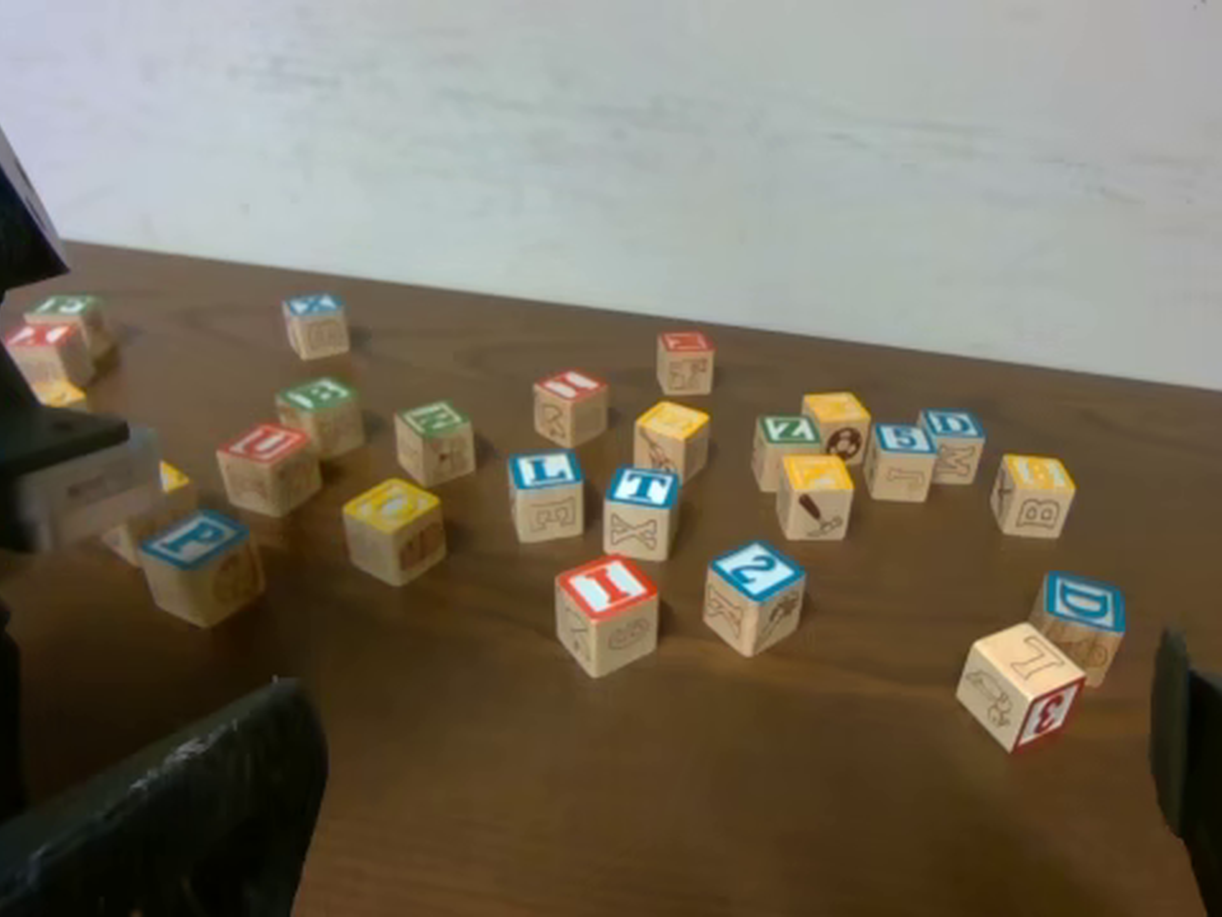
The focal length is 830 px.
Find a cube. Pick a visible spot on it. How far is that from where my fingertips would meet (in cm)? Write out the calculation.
Where the fingertips would meet: pixel (728, 758), depth ≈ 9.5 cm
Cube: pixel (1024, 678), depth ≈ 29.7 cm
Forward = object depth - fingertip depth = 29.7 - 9.5 = 20.2 cm
Right of the fingertips ≈ 10.6 cm
Down from the fingertips ≈ 4.6 cm
Straight-line distance = √(forward² + right² + down²) = √(20.2² + 10.6² + 4.6²) = 23.3 cm
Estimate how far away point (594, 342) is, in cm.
58.2
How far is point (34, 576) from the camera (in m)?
0.341
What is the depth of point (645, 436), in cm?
42.4
